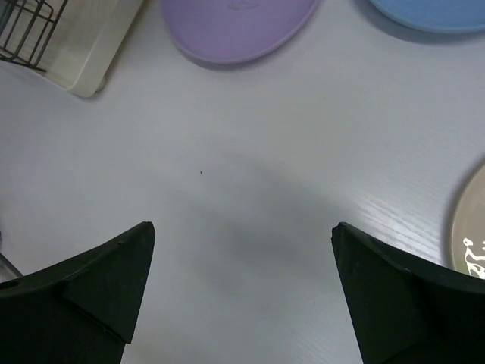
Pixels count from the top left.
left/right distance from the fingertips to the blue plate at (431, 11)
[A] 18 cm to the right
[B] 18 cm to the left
[A] 18 cm to the right
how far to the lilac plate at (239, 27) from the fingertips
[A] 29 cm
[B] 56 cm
[A] 29 cm
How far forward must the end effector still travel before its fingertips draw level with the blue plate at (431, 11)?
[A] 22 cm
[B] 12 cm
[A] 22 cm
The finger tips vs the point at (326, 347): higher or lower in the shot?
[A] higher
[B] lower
[A] higher
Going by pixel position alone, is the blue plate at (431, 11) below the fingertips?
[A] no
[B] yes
[A] no
